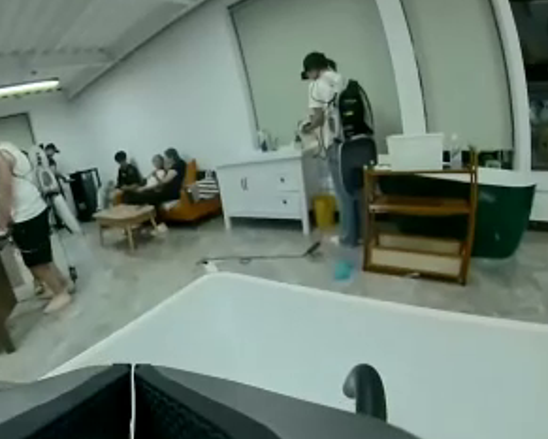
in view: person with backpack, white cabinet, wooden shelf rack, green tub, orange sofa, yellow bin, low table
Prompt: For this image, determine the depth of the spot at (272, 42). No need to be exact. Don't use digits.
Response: Ten feet

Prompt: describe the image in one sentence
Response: A wide-angle view over a white surface into a bright room where a person wearing a backpack stands at a white cabinet, a wooden rack and a dark green tub are on the right, and other people sit or stand on the left.

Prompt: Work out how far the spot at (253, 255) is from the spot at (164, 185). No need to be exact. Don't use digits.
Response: Five feet

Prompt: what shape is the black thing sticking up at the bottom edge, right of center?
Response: curved, like a hook

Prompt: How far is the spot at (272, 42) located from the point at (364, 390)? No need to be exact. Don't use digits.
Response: Eleven feet

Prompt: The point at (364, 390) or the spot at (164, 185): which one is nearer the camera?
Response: The point at (364, 390)

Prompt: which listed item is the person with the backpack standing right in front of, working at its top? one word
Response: cabinet

